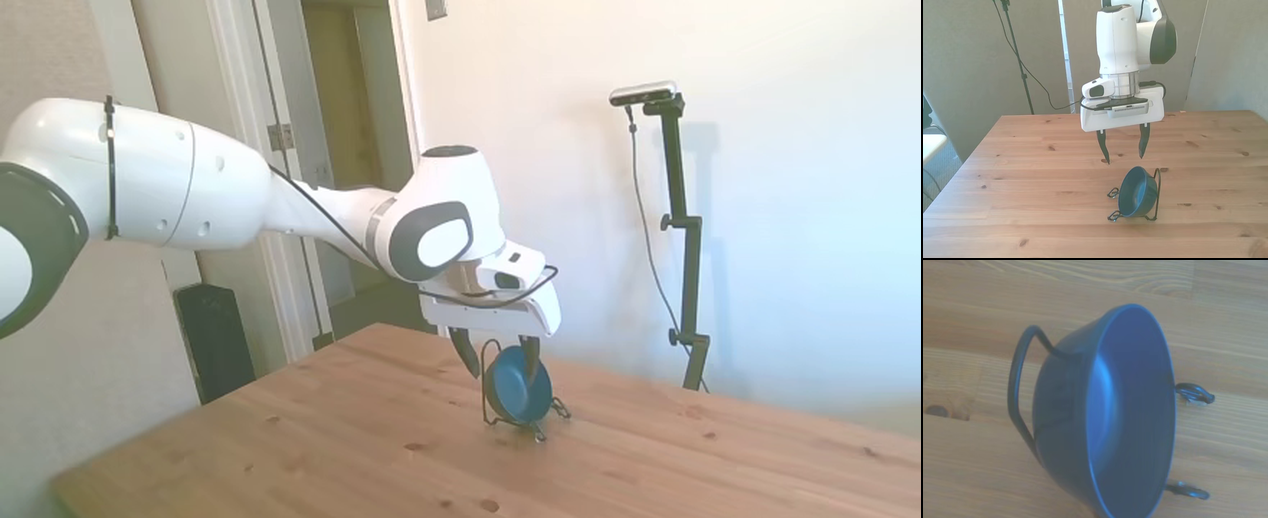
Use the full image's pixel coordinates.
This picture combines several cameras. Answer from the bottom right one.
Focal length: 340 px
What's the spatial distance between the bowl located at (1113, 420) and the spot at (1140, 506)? about 73 mm
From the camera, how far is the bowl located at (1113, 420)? about 266 mm
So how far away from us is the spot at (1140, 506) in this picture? about 214 mm
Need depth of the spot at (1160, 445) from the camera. about 247 mm
